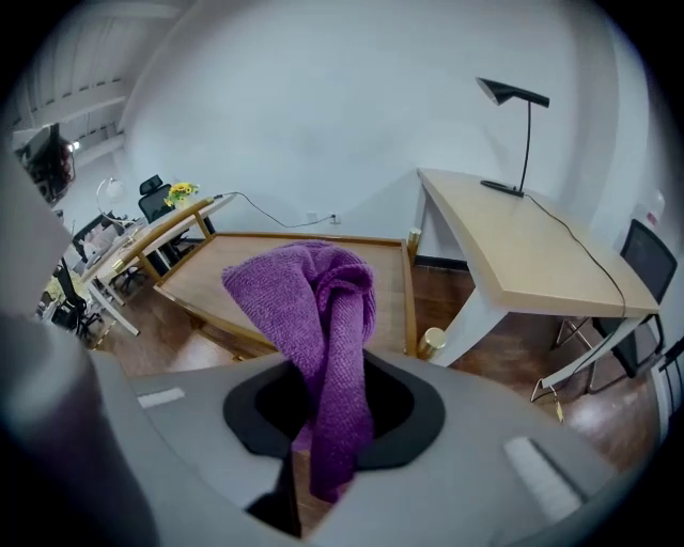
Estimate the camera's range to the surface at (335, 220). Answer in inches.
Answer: 46.3 inches.
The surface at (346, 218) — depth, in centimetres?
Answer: Estimated at 113.8 centimetres.
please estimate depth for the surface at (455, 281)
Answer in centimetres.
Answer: Close to 99.4 centimetres.
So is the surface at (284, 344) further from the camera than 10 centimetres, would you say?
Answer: No.
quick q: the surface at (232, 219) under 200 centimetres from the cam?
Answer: Yes.
